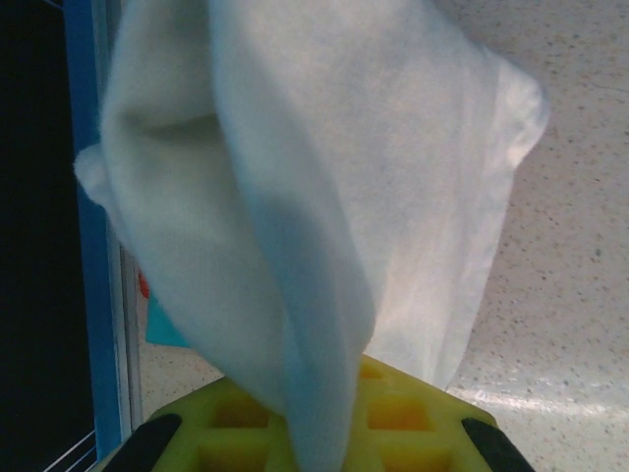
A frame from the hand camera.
Is pixel (410, 424) in excess of 0.049 m from the lens?
yes

So how far away from us is pixel (3, 149) in this picture, in meters?
0.302 m

Range to pixel (91, 136), in meters?
0.360 m

Identify whichever of pixel (599, 106) and pixel (23, 308) lies farther from the camera.
pixel (23, 308)

What's the distance to pixel (488, 287) from the camera position, in meters?
0.297 m

Give the depth of pixel (537, 442) relative to the camera. In meters, please.
0.307 m

